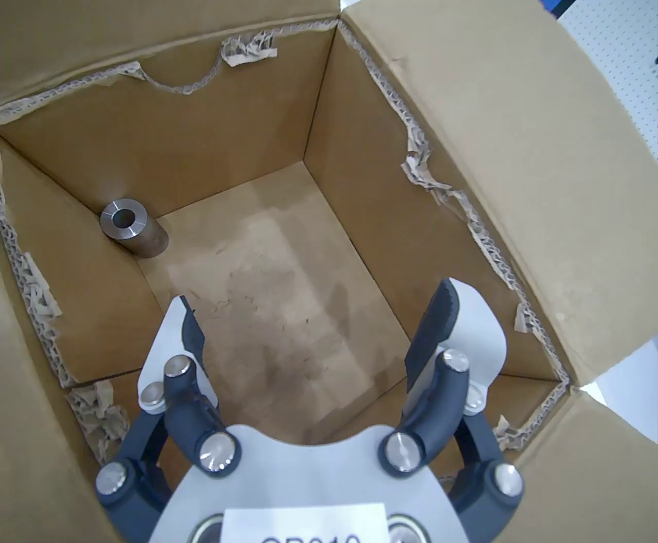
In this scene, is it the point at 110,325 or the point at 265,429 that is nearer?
the point at 110,325

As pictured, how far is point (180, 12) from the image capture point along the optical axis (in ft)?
0.399

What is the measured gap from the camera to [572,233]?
0.158 m

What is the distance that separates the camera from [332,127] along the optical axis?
234 millimetres

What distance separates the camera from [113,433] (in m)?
0.108

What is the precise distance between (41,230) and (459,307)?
0.206 meters

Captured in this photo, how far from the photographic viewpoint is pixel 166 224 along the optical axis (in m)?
0.267

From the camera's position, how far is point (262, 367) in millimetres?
254

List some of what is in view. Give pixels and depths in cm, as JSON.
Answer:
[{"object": "box walls", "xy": [216, 119], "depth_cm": 19.1}, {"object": "small metal cylinder", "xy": [134, 227], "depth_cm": 21.1}, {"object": "bare box floor", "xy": [288, 288], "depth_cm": 27.7}]

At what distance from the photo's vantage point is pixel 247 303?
0.870ft

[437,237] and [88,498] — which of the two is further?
[437,237]

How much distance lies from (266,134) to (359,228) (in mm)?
136

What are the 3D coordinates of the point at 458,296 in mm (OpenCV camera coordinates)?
(49, 9, 86)

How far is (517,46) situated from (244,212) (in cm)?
28.6

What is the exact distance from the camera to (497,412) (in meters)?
0.164

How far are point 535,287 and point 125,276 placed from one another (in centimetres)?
31.0

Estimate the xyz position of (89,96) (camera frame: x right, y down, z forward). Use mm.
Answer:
(-130, -101, 131)

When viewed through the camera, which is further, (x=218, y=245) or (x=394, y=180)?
(x=218, y=245)
